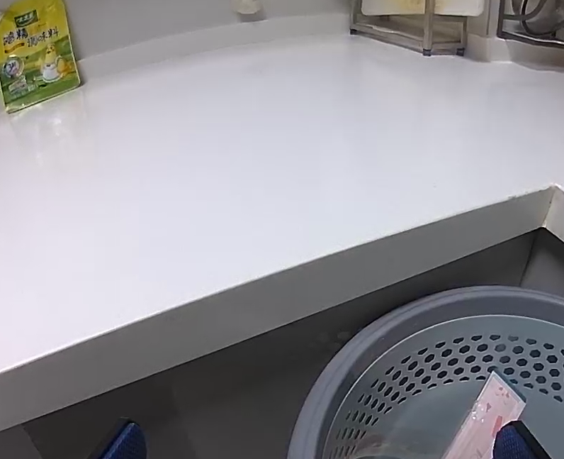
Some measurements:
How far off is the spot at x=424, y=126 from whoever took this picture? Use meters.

0.345 m

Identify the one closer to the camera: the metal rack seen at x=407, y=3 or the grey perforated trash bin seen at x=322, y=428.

the grey perforated trash bin

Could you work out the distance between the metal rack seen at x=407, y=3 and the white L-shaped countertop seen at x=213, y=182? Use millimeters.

521 mm

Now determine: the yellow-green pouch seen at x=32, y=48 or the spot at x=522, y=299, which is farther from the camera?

the yellow-green pouch seen at x=32, y=48

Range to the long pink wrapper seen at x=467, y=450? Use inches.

11.4 in

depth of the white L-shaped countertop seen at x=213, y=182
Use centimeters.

27.8 cm

